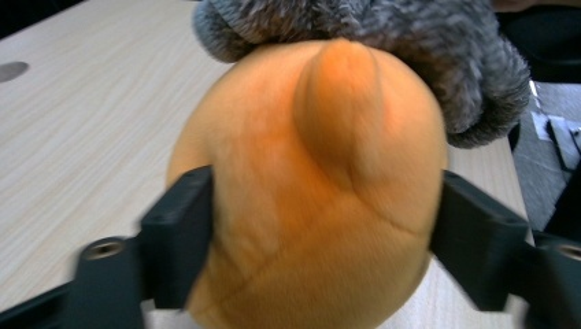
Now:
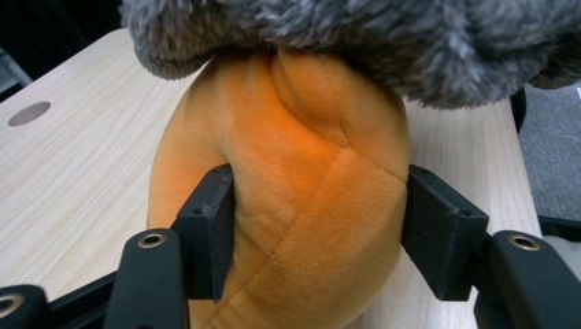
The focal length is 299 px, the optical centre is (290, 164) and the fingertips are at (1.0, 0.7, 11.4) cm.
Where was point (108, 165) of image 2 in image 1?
[104, 137]
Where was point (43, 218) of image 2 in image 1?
[28, 187]
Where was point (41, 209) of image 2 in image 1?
[26, 176]
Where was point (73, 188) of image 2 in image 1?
[63, 157]
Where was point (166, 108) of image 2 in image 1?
[166, 85]
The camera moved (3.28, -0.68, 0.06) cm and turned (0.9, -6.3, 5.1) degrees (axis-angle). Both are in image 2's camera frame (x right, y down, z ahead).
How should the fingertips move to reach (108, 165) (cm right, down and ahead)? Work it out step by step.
Match in image 1: (104, 137)
Lens distortion: small
Without the rotation = (104, 137) rotated by (-0.9, 6.3, -5.1) degrees = (146, 157)
Disparity in x = 146 - 108 = 38 px
Pixels from centre = 146 - 290 = -144 px
Depth = (focal length * move right - pixels from centre * move ahead) / disparity = (299 * 3.28 - (-144) * 0.06) / 38 = (980.72 - (-8.64)) / 38 = 989.36 / 38 = 26.0 cm
Right of the camera = (x - centre x) * depth / focal length = (108 - 290) * 26.0 / 299 = -15.8 cm
Down from the camera = (y - centre y) * depth / focal length = (165 - 164) * 26.0 / 299 = 0.1 cm
From the fingertips = (right, down, depth) - fingertips = (-15.8, 0.1, 26.0) - (1.0, 0.7, 11.4) = (-16.8, -0.6, 14.6) cm
Between the fingers? no
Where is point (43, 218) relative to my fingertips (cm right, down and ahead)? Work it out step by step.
Match in image 1: (28, 187)
Lens distortion: small
Without the rotation = (28, 187) rotated by (-0.9, 6.3, -5.1) degrees = (84, 210)
Disparity in x = 84 - 43 = 41 px
Pixels from centre = 84 - 290 = -206 px
Depth = (focal length * move right - pixels from centre * move ahead) / disparity = (299 * 3.28 - (-206) * 0.06) / 41 = (980.72 - (-12.36)) / 41 = 993.08 / 41 = 24.2 cm
Right of the camera: about -20.3 cm
Down from the camera: about 4.4 cm
From the fingertips = (right, down, depth) - fingertips = (-20.3, 4.4, 24.2) - (1.0, 0.7, 11.4) = (-21.3, 3.7, 12.8) cm
Between the fingers? no
